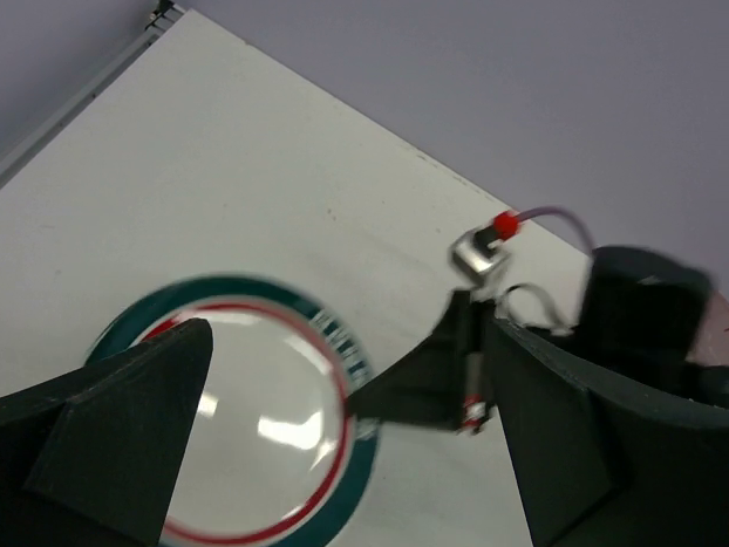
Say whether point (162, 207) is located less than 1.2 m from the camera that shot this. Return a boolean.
true
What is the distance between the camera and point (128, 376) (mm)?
98 mm
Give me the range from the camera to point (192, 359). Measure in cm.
13.5 cm
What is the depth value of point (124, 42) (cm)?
59.3 cm
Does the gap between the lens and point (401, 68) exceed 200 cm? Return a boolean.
false
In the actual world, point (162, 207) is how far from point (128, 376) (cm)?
42.7 cm
